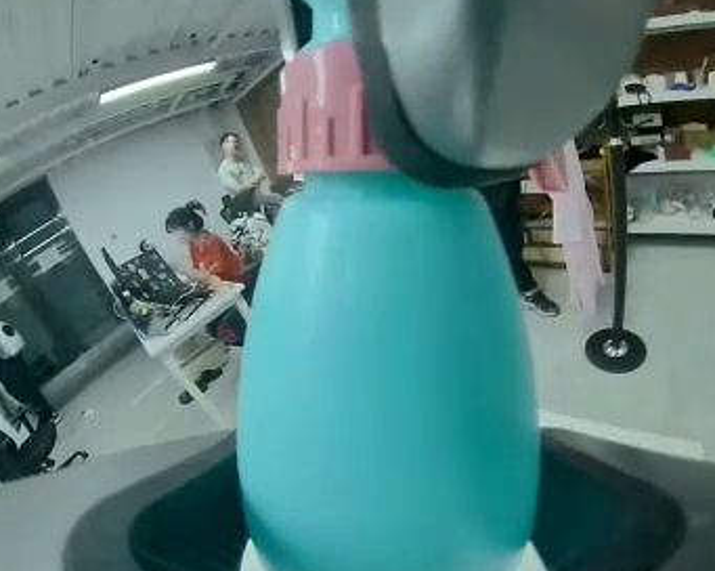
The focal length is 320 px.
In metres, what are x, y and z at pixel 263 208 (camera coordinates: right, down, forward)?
(-0.710, -0.570, 2.298)

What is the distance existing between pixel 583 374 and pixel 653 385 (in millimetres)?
344

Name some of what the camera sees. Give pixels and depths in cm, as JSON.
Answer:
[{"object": "pink collar", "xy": [330, 122], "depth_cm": 4.6}]

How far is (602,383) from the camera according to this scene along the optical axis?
4.081 feet

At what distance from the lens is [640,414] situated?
103.2 centimetres

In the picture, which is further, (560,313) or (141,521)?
(560,313)

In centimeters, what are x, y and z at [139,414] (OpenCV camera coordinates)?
(-201.7, 118.7, 252.9)

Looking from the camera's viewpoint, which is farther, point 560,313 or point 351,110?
point 560,313

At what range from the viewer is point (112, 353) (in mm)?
3871

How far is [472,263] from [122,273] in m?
2.02

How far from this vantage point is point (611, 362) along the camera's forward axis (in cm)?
128.3

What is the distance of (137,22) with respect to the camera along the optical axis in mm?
1928

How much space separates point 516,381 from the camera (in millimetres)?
57

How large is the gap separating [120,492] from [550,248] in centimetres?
251.9

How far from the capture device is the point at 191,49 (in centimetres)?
277.8

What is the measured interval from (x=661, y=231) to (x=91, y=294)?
20.221 feet

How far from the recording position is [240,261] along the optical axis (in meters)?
2.20

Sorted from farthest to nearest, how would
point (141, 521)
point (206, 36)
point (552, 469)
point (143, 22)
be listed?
point (206, 36) > point (143, 22) > point (552, 469) > point (141, 521)
